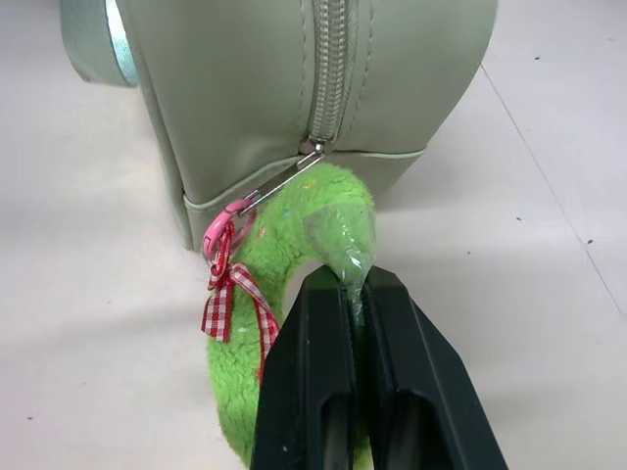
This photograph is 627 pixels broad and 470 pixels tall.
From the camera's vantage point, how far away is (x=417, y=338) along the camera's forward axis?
0.220 feet

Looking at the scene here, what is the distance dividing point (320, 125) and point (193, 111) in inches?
1.52

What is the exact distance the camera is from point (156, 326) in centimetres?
16.8

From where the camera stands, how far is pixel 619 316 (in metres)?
0.222

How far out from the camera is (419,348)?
0.215 ft

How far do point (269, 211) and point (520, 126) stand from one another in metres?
0.236

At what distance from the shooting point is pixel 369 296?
0.254 feet

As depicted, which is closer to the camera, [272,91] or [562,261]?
[272,91]

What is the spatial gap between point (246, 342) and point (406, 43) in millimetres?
92

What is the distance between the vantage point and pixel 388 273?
0.086 m

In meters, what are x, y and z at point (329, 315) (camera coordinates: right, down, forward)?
(0.004, 0.015, 0.071)

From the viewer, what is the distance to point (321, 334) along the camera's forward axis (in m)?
0.067

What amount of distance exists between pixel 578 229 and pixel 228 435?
24.7 centimetres

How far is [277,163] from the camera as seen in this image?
0.432 feet

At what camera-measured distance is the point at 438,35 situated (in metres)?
0.109

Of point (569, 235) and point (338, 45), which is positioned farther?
point (569, 235)

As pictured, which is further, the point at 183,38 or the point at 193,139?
the point at 193,139

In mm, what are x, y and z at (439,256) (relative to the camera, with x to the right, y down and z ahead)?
(71, 11, 210)

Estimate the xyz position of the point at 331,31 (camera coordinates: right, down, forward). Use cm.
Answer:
(0.6, -5.3, 10.0)

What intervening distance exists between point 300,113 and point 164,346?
115mm

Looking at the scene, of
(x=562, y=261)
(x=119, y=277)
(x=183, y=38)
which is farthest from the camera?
(x=562, y=261)

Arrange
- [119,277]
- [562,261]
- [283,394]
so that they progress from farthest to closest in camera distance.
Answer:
[562,261] → [119,277] → [283,394]

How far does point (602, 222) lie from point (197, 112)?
0.875 feet
